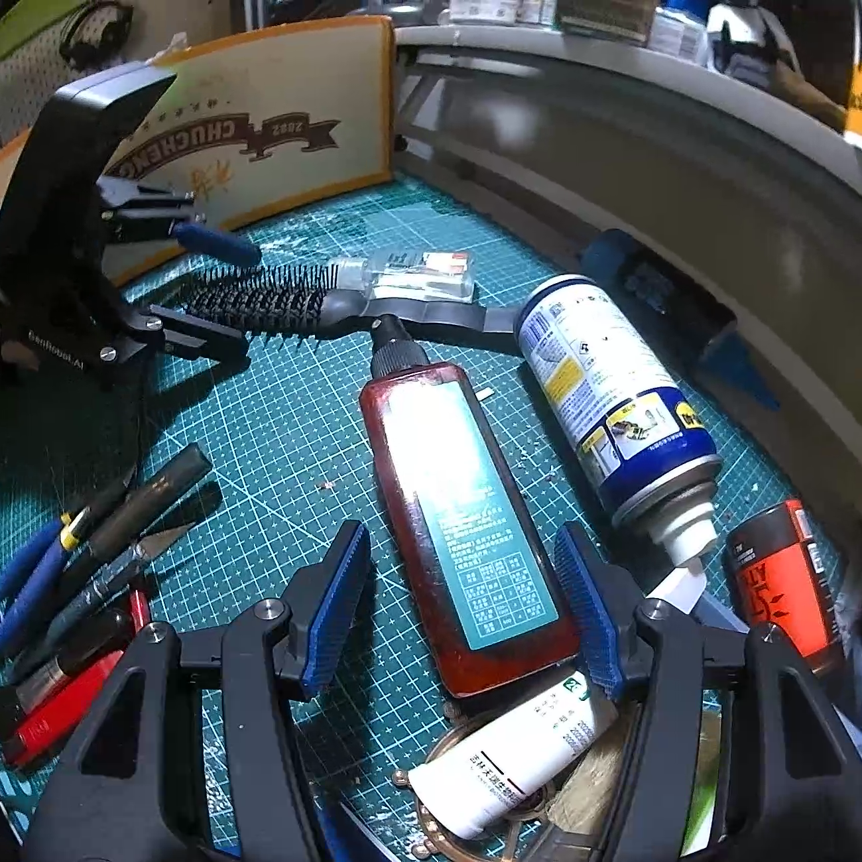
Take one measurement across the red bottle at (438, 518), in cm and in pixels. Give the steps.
Physical span ~ 3.3 cm
Edge pixels: (394, 536), (516, 487)
Apparent span = sqrt((516 - 394)**2 + (536 - 487)**2) = 131 px
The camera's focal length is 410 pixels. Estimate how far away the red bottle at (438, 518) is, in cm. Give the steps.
Distance from the camera = focal length * physical span / apparent span = 410 * 3.3 / 131 = 10.3 cm
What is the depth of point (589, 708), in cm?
8.0
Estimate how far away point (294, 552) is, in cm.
12.7
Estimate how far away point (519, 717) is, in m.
0.083
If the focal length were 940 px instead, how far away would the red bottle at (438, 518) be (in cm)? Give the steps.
Distance from the camera = focal length * physical span / apparent span = 940 * 3.3 / 131 = 23.7 cm
